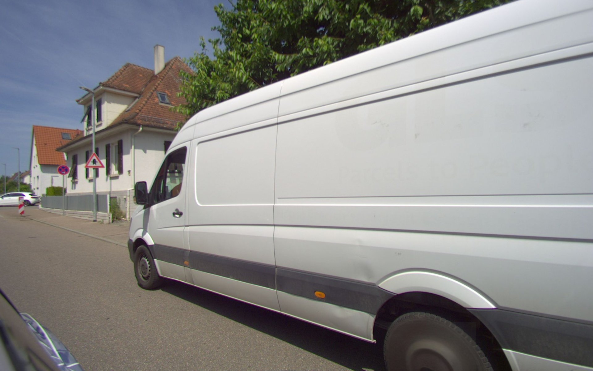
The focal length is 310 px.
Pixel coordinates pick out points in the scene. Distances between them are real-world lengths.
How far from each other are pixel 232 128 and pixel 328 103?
1269 mm

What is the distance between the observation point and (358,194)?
2362mm

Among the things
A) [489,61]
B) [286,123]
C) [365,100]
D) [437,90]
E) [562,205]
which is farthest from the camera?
[286,123]

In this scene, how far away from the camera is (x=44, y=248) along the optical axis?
329 inches

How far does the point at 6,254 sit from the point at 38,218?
13.4m

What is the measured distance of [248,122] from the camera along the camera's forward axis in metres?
3.25

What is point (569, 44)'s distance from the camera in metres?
1.62

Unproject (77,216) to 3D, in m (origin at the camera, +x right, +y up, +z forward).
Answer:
(-11.89, -1.73, 17.08)

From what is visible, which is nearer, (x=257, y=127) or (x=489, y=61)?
(x=489, y=61)

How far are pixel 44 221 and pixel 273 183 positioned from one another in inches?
732

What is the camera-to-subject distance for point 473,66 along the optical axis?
1.91 meters

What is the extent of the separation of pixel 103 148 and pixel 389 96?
1915 centimetres

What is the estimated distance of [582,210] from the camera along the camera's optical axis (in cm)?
152

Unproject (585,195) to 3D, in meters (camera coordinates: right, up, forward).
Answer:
(1.46, -0.05, 1.53)

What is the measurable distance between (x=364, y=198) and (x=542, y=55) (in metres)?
1.32

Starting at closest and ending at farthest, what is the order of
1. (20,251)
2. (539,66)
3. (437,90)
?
(539,66) → (437,90) → (20,251)

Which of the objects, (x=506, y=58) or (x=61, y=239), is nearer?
(x=506, y=58)

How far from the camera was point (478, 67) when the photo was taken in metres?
1.88

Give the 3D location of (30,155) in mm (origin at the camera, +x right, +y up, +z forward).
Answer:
(-35242, 3832, 41580)

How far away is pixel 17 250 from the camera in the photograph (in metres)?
8.00

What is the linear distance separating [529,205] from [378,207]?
34.0 inches

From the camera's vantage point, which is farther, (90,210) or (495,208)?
(90,210)

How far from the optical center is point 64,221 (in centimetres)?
1601
